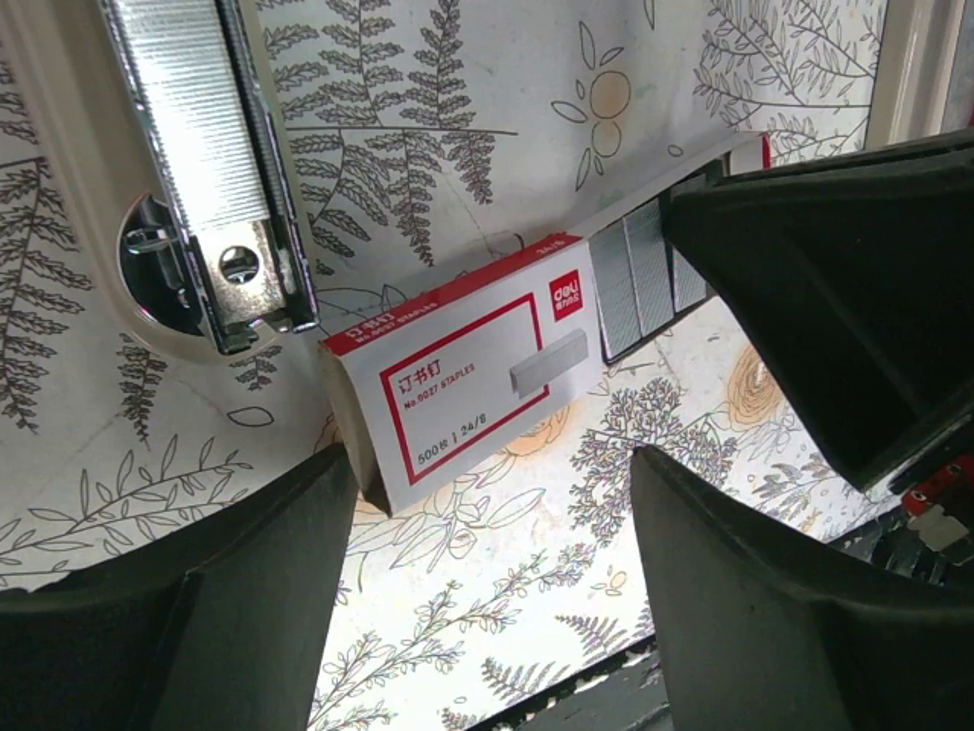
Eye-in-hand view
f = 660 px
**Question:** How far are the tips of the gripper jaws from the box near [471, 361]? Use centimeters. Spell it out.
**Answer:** Two centimetres

